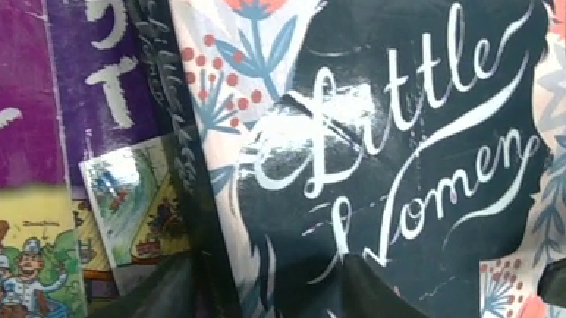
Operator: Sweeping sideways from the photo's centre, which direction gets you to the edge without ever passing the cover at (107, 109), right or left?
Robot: Right
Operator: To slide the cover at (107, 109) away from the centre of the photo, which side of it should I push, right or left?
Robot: Right
